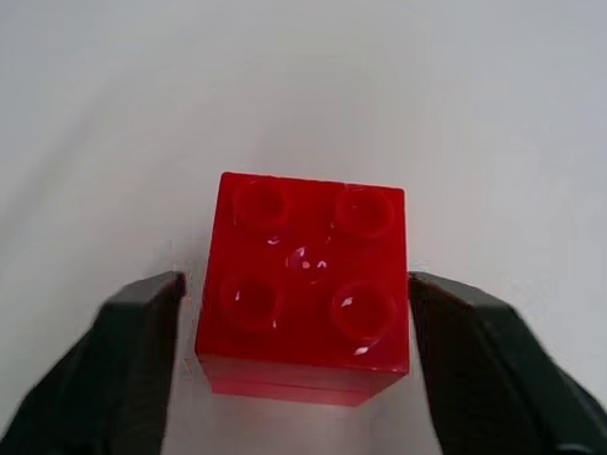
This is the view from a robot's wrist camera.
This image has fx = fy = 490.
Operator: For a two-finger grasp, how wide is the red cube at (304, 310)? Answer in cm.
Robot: 3.5 cm or so.
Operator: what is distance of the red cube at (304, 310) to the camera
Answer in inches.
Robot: It's roughly 3.2 in from the lens.
